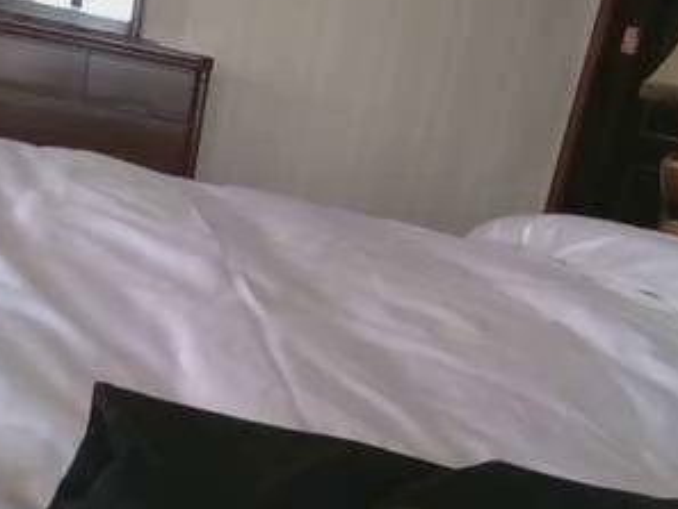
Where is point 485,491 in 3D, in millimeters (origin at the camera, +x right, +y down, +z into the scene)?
(65, 105, 390)

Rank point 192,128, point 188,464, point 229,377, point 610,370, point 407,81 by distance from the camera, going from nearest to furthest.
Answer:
point 188,464 < point 229,377 < point 610,370 < point 192,128 < point 407,81

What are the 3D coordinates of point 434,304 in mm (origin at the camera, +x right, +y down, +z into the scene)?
(96, 52, 907)

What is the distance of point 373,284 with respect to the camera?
0.977 meters

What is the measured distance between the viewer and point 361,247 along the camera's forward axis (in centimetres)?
116.0

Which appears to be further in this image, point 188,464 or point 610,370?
point 610,370

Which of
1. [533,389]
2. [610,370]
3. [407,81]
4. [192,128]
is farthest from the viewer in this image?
[407,81]

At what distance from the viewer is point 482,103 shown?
3.891 meters

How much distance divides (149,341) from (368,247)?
0.608 m

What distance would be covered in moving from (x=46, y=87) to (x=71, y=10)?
52.5cm

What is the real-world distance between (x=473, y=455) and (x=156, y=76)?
272.2cm

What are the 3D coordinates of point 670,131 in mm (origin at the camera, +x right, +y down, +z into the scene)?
(1353, -490, 3841)

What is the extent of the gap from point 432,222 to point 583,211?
633 millimetres

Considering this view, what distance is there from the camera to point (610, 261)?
1511 mm

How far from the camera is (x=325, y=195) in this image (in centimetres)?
379.5

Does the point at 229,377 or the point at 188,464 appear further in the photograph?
the point at 229,377

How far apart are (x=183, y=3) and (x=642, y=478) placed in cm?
322.0

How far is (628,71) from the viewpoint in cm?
382.5

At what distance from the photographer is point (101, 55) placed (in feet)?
9.900

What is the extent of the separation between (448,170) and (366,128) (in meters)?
0.403

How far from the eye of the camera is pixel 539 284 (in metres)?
1.146

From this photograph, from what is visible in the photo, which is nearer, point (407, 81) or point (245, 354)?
point (245, 354)

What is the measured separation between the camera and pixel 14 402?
1.467 ft
